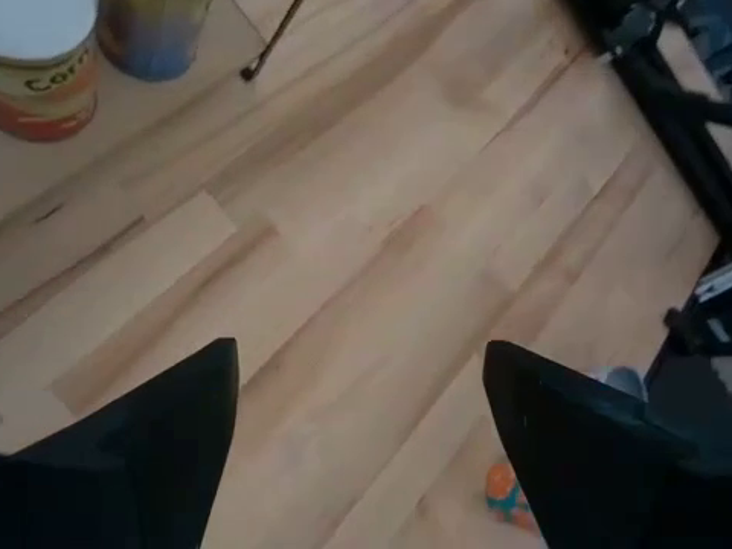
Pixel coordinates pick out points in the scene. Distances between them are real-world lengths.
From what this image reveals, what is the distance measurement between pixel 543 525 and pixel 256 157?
14.44 inches

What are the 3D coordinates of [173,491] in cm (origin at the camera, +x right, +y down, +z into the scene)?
(-2.8, 3.1, 6.8)

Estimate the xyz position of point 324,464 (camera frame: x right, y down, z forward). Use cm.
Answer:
(-3.4, 15.4, 39.7)

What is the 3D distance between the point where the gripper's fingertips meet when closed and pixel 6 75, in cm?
22.6

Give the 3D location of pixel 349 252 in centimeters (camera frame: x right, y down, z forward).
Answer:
(-1.5, -1.9, 43.6)

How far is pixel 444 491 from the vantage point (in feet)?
1.477

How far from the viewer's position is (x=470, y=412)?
1.563ft

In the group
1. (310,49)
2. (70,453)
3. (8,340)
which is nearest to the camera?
(70,453)

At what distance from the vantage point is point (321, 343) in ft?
1.345

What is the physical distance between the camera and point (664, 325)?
0.645 m

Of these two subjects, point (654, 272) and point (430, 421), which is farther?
point (654, 272)

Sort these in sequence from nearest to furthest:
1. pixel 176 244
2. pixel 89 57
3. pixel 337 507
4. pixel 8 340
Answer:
pixel 89 57 → pixel 8 340 → pixel 176 244 → pixel 337 507

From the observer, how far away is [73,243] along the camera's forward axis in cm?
32.7

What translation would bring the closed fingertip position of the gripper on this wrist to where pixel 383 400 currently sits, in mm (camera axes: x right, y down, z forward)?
(14, 89, 322)

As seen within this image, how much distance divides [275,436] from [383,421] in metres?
0.099

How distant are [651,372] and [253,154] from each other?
535 mm

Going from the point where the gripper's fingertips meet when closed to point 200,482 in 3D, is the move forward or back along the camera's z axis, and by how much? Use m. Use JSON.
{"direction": "back", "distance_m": 0.029}

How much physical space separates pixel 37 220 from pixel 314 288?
21.0cm

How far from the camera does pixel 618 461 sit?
0.070 metres

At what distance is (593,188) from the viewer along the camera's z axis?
0.615 m

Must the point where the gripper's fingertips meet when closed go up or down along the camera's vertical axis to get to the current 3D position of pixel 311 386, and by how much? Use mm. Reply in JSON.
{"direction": "down", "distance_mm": 71}

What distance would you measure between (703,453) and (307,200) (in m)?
0.379

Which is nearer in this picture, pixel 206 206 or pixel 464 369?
pixel 206 206

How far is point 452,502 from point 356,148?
13.14 inches

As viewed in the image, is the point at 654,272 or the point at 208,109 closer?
the point at 208,109

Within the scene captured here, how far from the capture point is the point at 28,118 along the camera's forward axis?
10.04 inches

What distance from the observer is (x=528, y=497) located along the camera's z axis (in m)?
0.090
